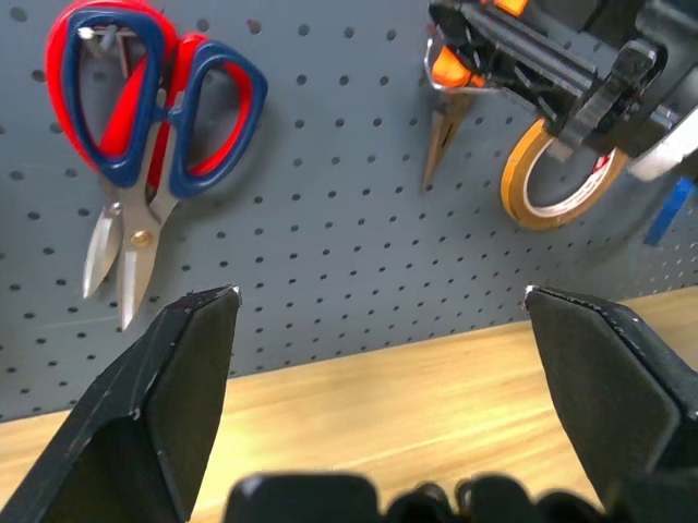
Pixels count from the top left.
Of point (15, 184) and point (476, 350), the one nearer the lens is point (15, 184).
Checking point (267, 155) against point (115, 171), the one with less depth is point (115, 171).
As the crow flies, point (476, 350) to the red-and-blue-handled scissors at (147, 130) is 13.5 inches.
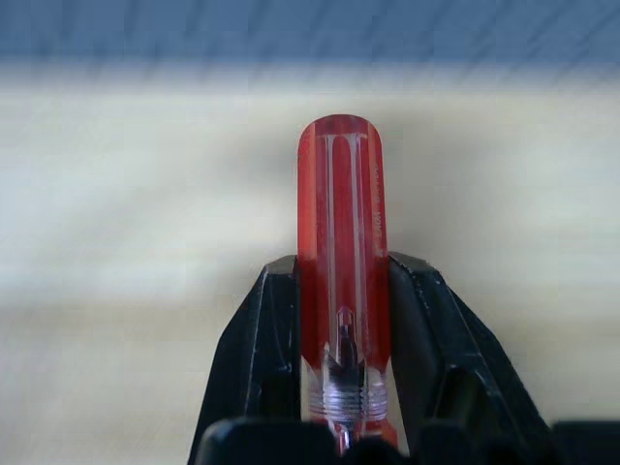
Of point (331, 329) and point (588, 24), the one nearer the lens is point (331, 329).
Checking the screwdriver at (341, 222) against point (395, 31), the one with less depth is the screwdriver at (341, 222).
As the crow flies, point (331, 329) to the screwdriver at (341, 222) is 1.0 inches.
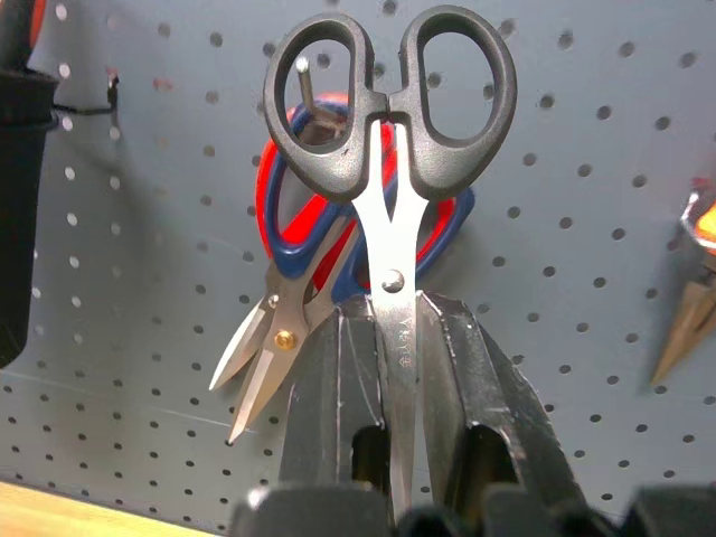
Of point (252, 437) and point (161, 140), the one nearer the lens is point (161, 140).
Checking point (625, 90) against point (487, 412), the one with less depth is point (487, 412).
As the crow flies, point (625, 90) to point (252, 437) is 10.3 inches.
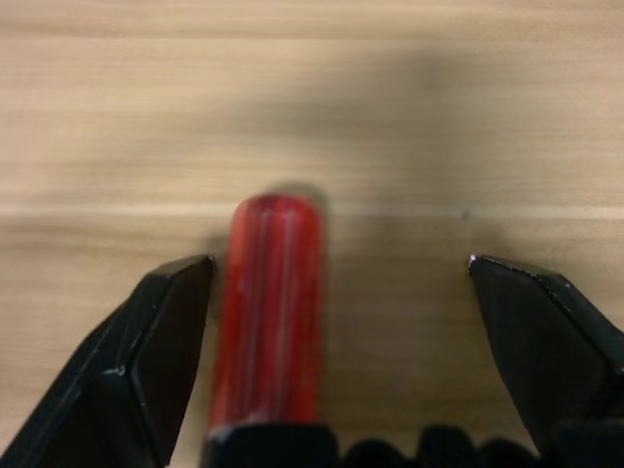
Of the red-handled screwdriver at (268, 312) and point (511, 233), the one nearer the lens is the red-handled screwdriver at (268, 312).
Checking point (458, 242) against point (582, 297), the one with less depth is point (582, 297).
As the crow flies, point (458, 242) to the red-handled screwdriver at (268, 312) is 2.3 inches.
